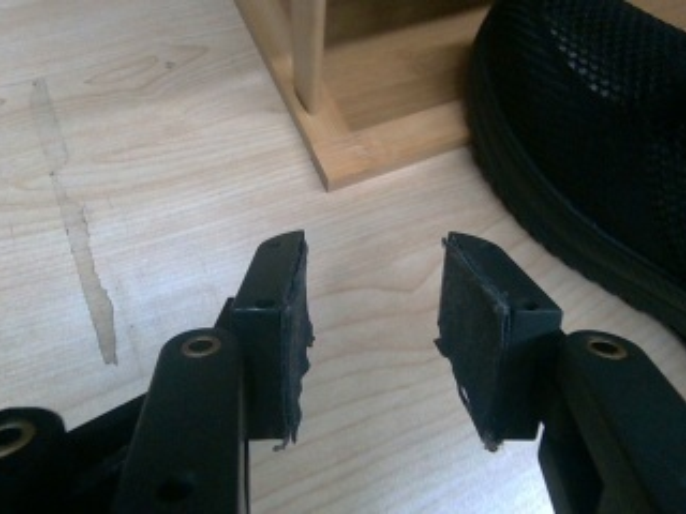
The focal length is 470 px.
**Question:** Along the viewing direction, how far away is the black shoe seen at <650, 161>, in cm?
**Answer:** I'd say 15.9 cm.

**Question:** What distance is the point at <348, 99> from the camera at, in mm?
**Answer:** 225 mm.

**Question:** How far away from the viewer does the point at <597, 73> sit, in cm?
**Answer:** That's 17.0 cm.

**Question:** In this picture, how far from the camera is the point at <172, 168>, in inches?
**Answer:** I'd say 8.2 in.

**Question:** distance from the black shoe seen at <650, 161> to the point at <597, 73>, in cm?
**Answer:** Approximately 3.8 cm.

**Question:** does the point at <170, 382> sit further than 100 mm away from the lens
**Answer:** No

